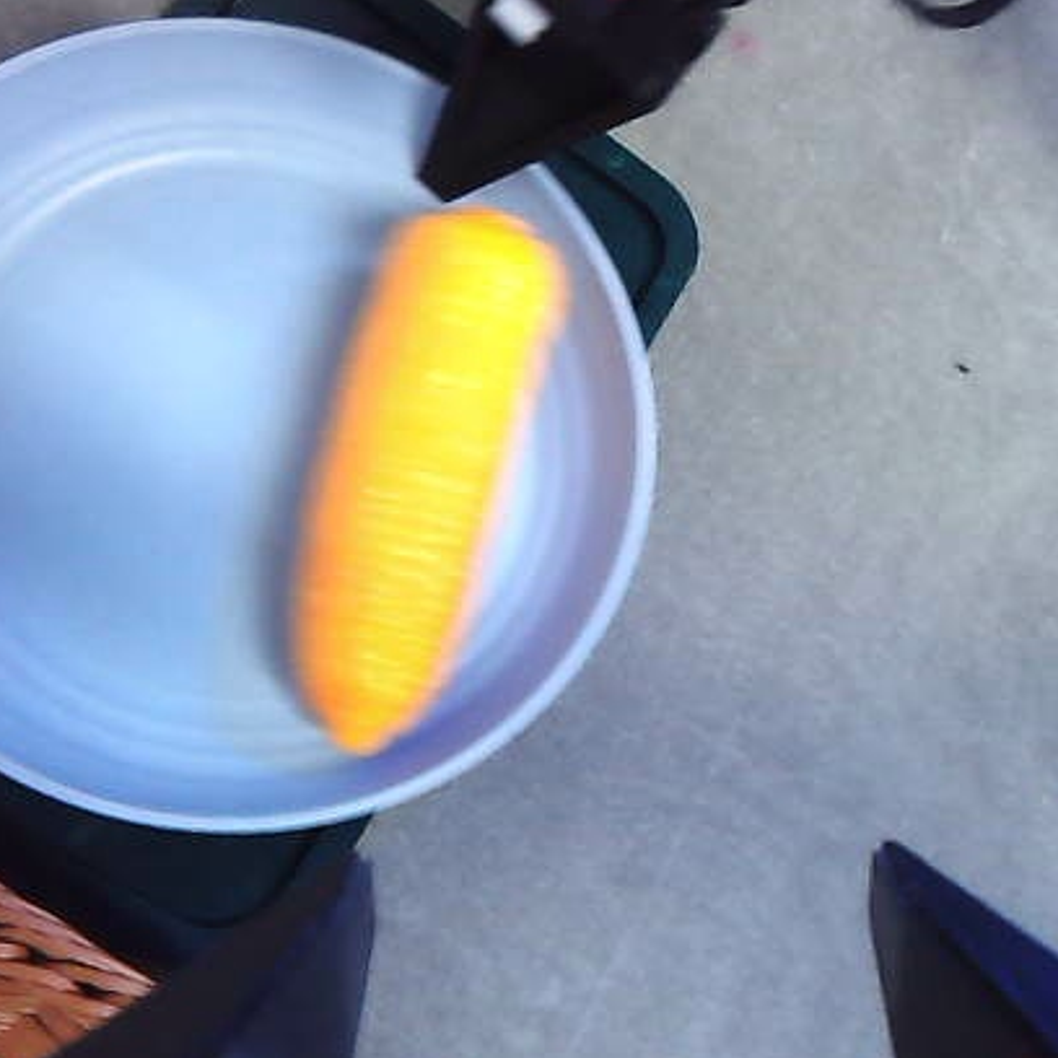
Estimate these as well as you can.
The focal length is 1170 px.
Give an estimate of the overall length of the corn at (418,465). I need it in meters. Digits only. 0.145
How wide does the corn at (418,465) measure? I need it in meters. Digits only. 0.048
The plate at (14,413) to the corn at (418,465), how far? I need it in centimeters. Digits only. 10.9
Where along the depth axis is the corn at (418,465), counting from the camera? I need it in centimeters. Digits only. 29.2
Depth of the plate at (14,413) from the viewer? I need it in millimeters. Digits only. 306
